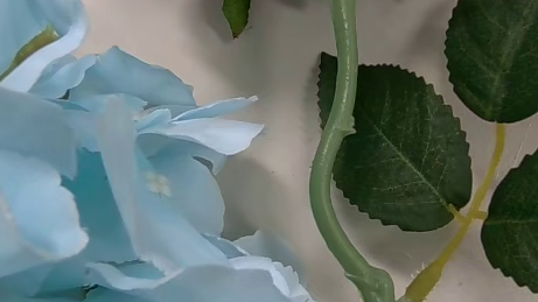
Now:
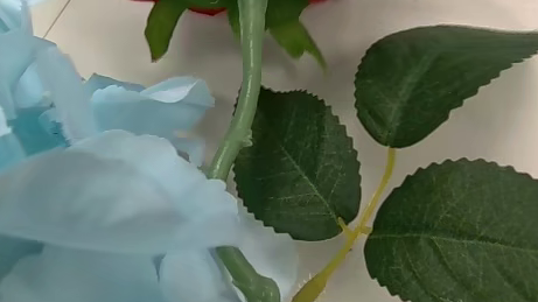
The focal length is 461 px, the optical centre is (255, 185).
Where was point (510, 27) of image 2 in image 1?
out of view
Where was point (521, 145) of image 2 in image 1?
out of view
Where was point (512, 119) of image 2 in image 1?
out of view
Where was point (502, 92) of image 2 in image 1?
out of view
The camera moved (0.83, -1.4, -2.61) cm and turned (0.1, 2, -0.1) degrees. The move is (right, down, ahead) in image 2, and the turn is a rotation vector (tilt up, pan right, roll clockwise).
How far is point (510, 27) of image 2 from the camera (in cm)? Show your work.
Match in image 1: out of view, so can't triangulate
Depth ≈ 14.6 cm
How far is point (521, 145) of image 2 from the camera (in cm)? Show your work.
Match in image 1: out of view, so can't triangulate
Depth ≈ 14.1 cm
